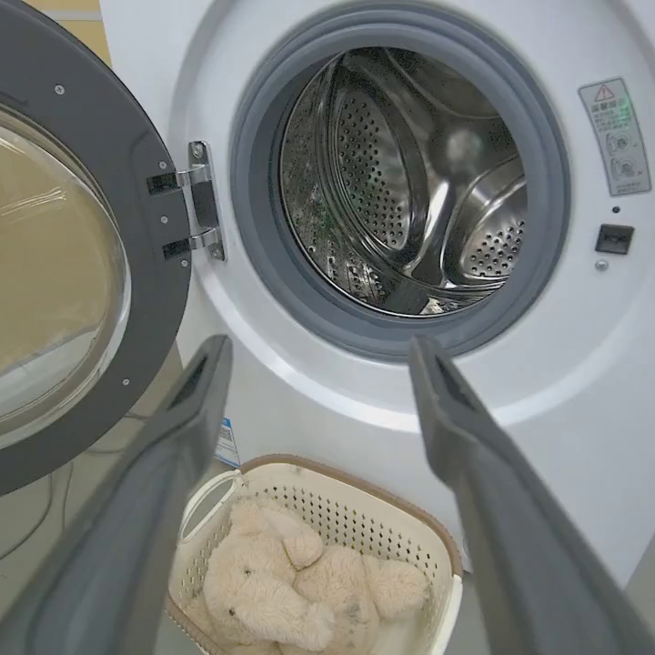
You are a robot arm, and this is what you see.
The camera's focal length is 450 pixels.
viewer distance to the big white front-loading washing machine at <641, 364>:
35.2 cm
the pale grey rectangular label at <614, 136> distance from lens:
30.9 cm
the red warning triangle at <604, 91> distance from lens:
30.0 cm
